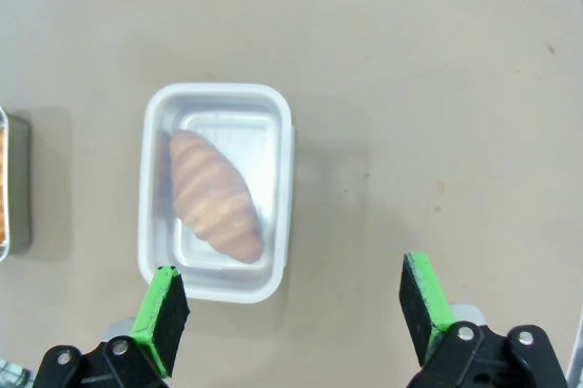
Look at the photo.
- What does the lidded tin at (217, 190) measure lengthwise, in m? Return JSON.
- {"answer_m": 0.208}
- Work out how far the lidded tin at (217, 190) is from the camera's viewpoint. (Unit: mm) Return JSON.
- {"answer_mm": 349}
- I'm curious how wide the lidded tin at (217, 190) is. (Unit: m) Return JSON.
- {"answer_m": 0.146}
